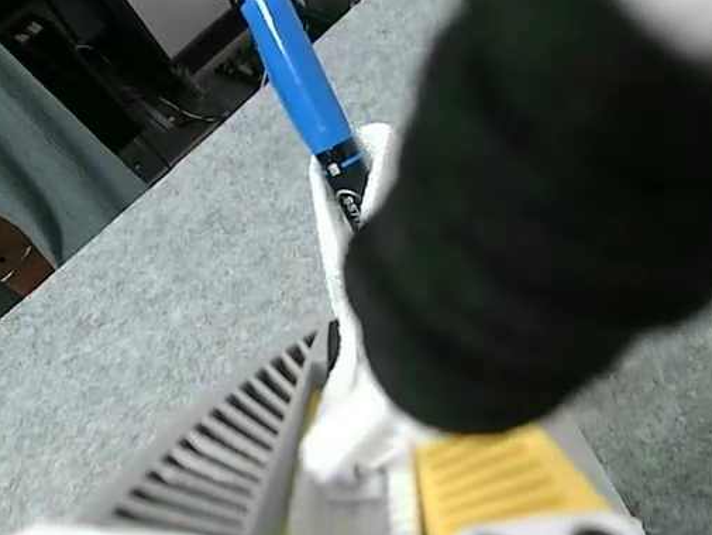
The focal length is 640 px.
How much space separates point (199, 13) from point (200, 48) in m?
0.088

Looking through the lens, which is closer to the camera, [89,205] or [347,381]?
[347,381]

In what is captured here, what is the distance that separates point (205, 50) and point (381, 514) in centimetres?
176.3

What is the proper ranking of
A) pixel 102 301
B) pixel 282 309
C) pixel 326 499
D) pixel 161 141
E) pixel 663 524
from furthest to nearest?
pixel 161 141, pixel 102 301, pixel 282 309, pixel 663 524, pixel 326 499

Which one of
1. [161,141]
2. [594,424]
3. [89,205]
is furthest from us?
[161,141]

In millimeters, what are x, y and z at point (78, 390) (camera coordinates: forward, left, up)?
(411, 173, -76)

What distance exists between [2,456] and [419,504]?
389 mm

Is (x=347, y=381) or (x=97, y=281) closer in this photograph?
(x=347, y=381)

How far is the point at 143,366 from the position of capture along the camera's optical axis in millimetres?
403

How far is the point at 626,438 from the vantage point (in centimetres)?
28.7

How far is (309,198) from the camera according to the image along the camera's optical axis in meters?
0.424

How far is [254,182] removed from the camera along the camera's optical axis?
450 millimetres

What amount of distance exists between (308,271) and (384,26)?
0.216m

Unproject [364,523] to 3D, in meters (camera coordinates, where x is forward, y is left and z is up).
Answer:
(0.104, -0.001, -0.040)

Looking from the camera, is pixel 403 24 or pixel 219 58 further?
pixel 219 58

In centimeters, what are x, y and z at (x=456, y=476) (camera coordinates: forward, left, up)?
(9.5, -1.5, -3.0)

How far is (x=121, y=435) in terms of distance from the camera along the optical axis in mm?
383

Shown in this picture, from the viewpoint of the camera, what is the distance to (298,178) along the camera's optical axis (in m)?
0.437

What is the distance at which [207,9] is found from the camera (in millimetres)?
1668

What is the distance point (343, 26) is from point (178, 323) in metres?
0.266

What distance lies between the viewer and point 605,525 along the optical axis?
78 millimetres

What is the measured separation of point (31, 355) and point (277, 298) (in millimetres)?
178

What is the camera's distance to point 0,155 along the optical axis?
32.53 inches
